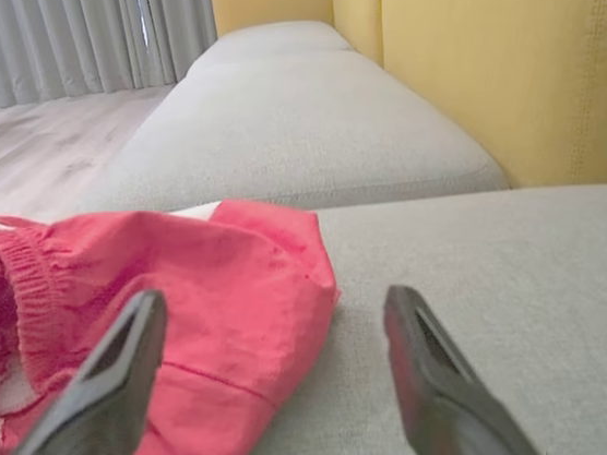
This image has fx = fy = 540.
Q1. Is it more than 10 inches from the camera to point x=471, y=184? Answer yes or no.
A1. Yes.

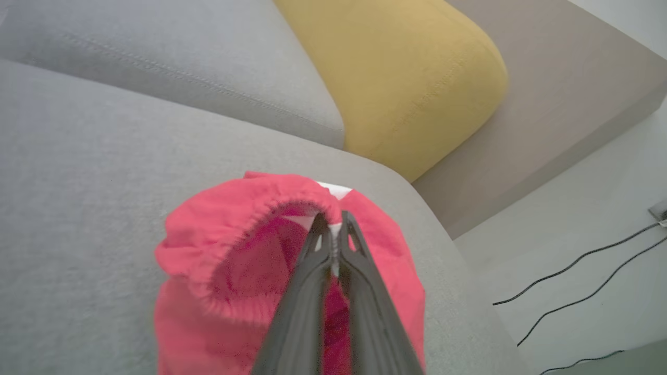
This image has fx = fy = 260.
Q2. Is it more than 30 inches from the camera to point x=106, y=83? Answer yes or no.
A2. No.

